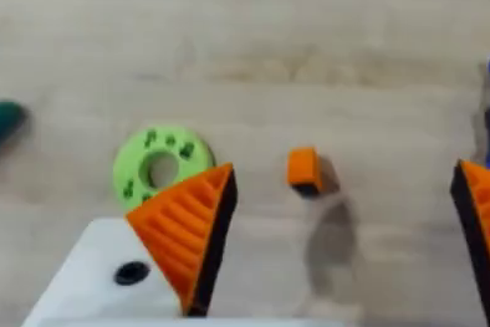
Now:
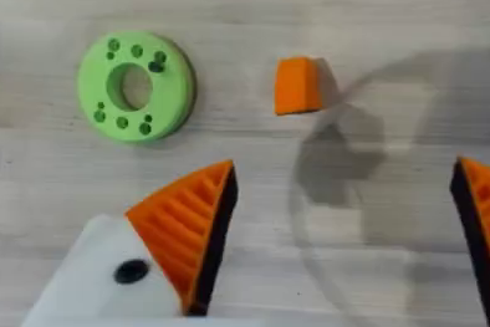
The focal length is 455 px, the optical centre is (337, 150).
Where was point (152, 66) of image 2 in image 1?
[181, 153]
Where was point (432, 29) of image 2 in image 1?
[417, 135]
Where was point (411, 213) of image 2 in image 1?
[401, 295]
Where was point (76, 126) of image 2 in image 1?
[105, 202]
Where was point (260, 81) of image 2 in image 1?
[272, 172]
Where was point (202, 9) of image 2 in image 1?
[229, 113]
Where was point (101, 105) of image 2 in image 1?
[131, 183]
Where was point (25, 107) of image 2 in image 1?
[61, 187]
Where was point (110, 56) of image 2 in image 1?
[146, 144]
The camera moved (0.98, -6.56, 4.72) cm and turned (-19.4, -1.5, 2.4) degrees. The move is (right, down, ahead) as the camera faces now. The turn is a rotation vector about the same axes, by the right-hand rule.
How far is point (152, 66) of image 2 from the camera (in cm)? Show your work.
Match in image 1: (181, 153)
Lens distortion: small
With the camera's turn undone = (181, 153) rotated by (19.4, 1.5, -2.4) degrees = (183, 1)
Parallax in y = 1 - 66 = -65 px
Pixels from centre = 1 - 150 = -149 px
Depth = (focal length * move down - pixels from centre * move ahead) / parallax = (455 * (-6.56) - (-149) * 4.72) / (-65) = (-2984.8 - (-703.28)) / (-65) = -2281.52 / (-65) = 35.1 cm
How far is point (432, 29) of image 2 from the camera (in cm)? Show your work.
Match in image 1: (417, 135)
Lens distortion: small
With the camera's turn undone = (417, 135) rotated by (19.4, 1.5, -2.4) degrees = (432, -32)
Parallax in y = -32 - 29 = -61 px
Pixels from centre = -32 - 150 = -182 px
Depth = (focal length * move down - pixels from centre * move ahead) / parallax = (455 * (-6.56) - (-182) * 4.72) / (-61) = (-2984.8 - (-859.04)) / (-61) = -2125.76 / (-61) = 34.8 cm
